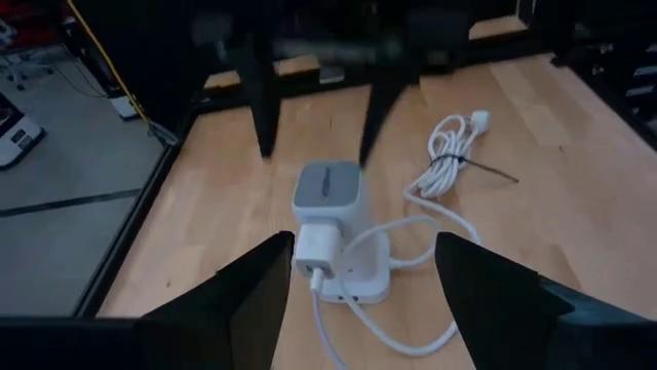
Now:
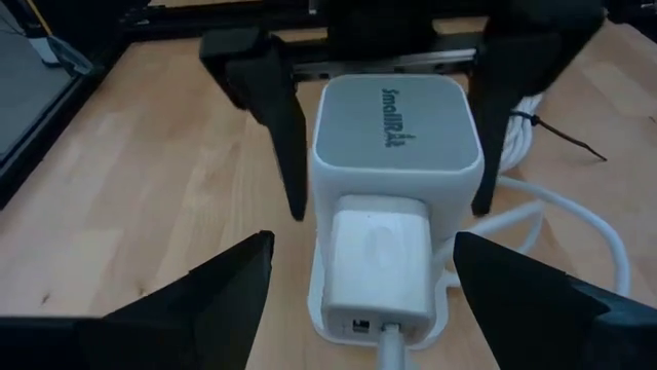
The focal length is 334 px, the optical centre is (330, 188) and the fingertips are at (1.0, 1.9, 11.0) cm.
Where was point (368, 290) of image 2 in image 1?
[308, 253]
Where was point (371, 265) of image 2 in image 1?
[311, 246]
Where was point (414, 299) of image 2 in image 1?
[325, 255]
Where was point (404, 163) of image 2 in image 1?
[328, 203]
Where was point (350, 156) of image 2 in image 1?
[306, 204]
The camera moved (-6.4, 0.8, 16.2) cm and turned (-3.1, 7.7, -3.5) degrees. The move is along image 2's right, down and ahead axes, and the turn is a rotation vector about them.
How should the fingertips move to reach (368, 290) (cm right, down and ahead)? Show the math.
Same point in image 1: (308, 253)
Lens distortion: small
Without the rotation = (308, 253) rotated by (3.1, -7.7, 3.5) degrees = (259, 233)
Shift in x = 259 - 368 = -109 px
Pixels from centre = 259 - 330 = -71 px
Depth = (focal length × move right - pixels from centre × move ahead) / shift = (334 × (-6.4) - (-71) × 16.2) / (-109) = (-2137.6 - (-1150.2)) / (-109) = -987.4 / (-109) = 9.1 cm
Right of the camera = (x - centre x) × depth / focal length = (368 - 330) × 9.1 / 334 = 1.0 cm
Down from the camera = (y - centre y) × depth / focal length = (290 - 188) × 9.1 / 334 = 2.8 cm
From the fingertips = (right, down, depth) - fingertips = (1.0, 2.8, 9.1) - (1.0, 1.9, 11.0) = (0.0, 0.9, -1.9) cm
Between the fingers? yes
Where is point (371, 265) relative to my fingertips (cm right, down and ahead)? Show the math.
Same point in image 1: (311, 246)
Lens distortion: small
Without the rotation = (311, 246) rotated by (3.1, -7.7, 3.5) degrees = (263, 226)
Shift in x = 263 - 371 = -108 px
Pixels from centre = 263 - 330 = -67 px
Depth = (focal length × move right - pixels from centre × move ahead) / shift = (334 × (-6.4) - (-67) × 16.2) / (-108) = (-2137.6 - (-1085.4)) / (-108) = -1052.2 / (-108) = 9.7 cm
Right of the camera = (x - centre x) × depth / focal length = (371 - 330) × 9.7 / 334 = 1.2 cm
Down from the camera = (y - centre y) × depth / focal length = (265 - 188) × 9.7 / 334 = 2.2 cm
From the fingertips = (right, down, depth) - fingertips = (1.2, 2.2, 9.7) - (1.0, 1.9, 11.0) = (0.2, 0.3, -1.3) cm
Between the fingers? yes
